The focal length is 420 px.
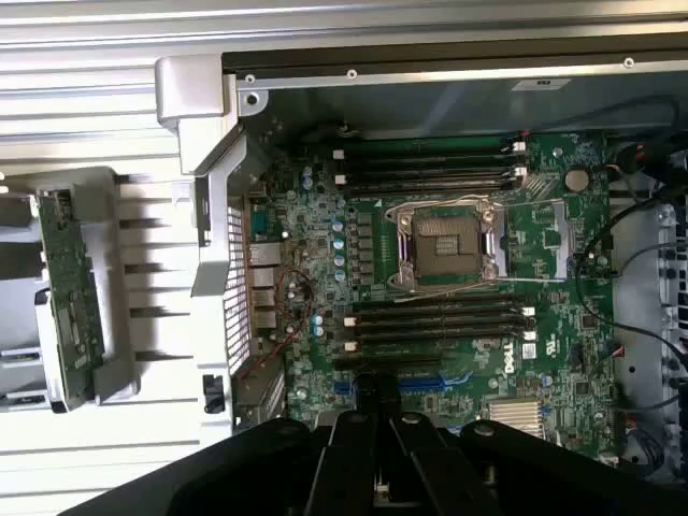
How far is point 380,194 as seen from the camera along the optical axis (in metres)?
0.357

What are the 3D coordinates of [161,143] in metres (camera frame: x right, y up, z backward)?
(-0.160, 0.105, -0.371)

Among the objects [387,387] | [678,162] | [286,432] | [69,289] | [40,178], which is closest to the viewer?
[286,432]

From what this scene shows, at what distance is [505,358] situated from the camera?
1.195 ft

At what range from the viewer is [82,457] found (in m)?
0.377

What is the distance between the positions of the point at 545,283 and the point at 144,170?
36.3 centimetres

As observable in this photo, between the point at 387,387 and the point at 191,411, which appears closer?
the point at 387,387

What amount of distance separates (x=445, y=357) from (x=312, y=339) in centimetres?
11.6

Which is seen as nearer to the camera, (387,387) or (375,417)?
(375,417)

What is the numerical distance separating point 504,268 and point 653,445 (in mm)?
204

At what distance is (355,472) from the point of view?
0.080 metres

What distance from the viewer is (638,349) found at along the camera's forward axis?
1.197 ft

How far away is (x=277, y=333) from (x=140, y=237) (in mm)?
152

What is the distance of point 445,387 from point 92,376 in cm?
28.8

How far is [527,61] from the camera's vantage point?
211 millimetres

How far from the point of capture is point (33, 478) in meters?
0.377

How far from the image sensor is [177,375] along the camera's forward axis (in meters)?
0.379

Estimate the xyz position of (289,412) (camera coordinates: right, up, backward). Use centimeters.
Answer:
(-4.6, -12.9, -36.4)

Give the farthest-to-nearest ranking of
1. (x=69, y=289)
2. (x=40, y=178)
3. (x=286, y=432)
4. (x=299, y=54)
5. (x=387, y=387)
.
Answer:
(x=40, y=178) > (x=69, y=289) > (x=299, y=54) > (x=387, y=387) > (x=286, y=432)

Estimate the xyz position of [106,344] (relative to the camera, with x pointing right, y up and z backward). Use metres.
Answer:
(-0.204, -0.071, -0.362)

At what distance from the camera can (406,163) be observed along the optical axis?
35.6cm

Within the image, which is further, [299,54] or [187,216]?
[187,216]

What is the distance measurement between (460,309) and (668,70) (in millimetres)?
210
